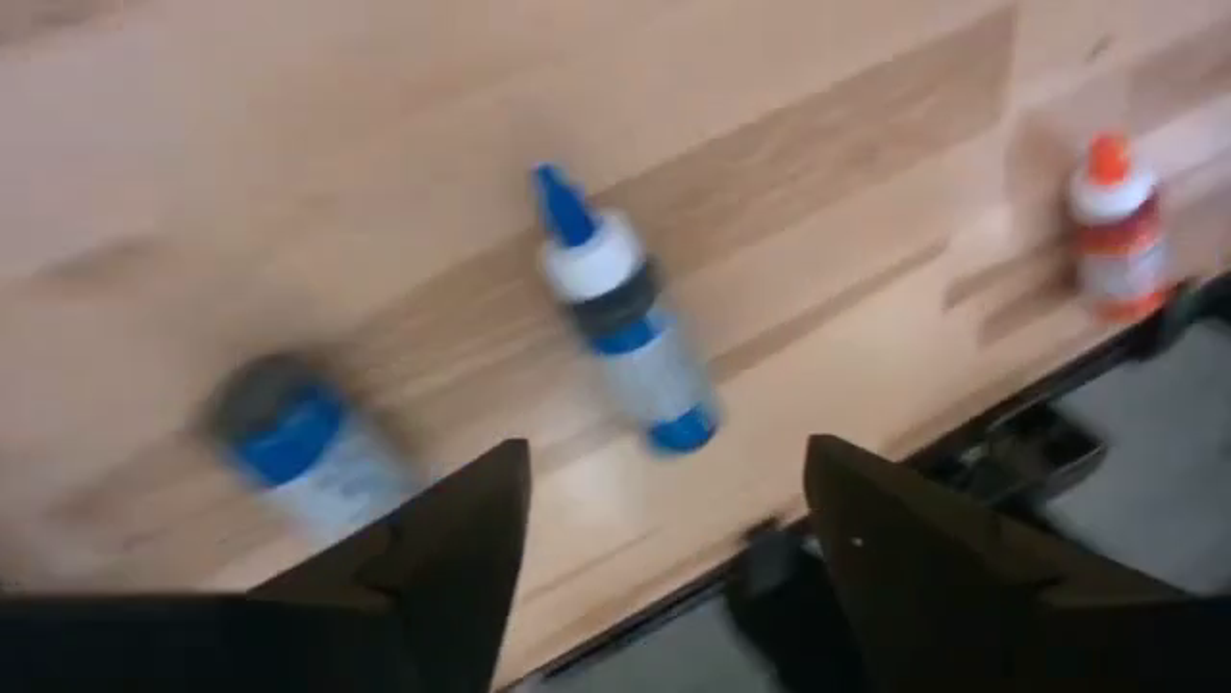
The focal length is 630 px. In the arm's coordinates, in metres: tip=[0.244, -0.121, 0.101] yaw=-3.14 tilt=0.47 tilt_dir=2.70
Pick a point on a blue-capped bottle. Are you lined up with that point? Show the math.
Blue-capped bottle: at (597, 260)
Where the gripper would land: (499, 242)
Gap right in the image ≈ 0.021 m
Gap up in the image ≈ 0.001 m
Image right, in the arm's axes = (cos(yaw), sin(yaw)) = (cos(-3.14), sin(-3.14)) = (-1.000, -0.002)
Image up, in the arm's axes = (-sin(yaw), cos(yaw)) = (0.002, -1.000)
Move = gap right × image right + gap up × image up = 0.021 × (-1.000, -0.002) + 0.001 × (0.002, -1.000) = (-0.021, -0.001) m
New position = tip + move = (0.244, -0.121) + (-0.021, -0.001) = (0.223, -0.122) m
Length of the move = √((-0.021)² + (-0.001)²) = 0.021 m
Lined up (within 0.02 m)? 0.021 ≥ 0.02, so no
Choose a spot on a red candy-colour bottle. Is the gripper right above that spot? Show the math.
Red candy-colour bottle: at (1112, 185)
Where the gripper would land: (499, 242)
Gap right in the image ≈ 0.272 m
Gap up in the image ≈ -0.007 m, after correcting for the viewing angle (in raw pixels, the point is above the landing spot)
Image right, in the arm's axes = (cos(yaw), sin(yaw)) = (cos(-3.14), sin(-3.14)) = (-1.000, -0.002)
Image up, in the arm's axes = (-sin(yaw), cos(yaw)) = (0.002, -1.000)
Move = gap right × image right + gap up × image up = 0.272 × (-1.000, -0.002) + (-0.007) × (0.002, -1.000) = (-0.272, 0.006) m
New position = tip + move = (0.244, -0.121) + (-0.272, 0.006) = (-0.028, -0.115) m
Length of the move = √((-0.272)² + 0.006²) = 0.272 m
Lined up (within 0.02 m)? 0.272 ≥ 0.02, so no
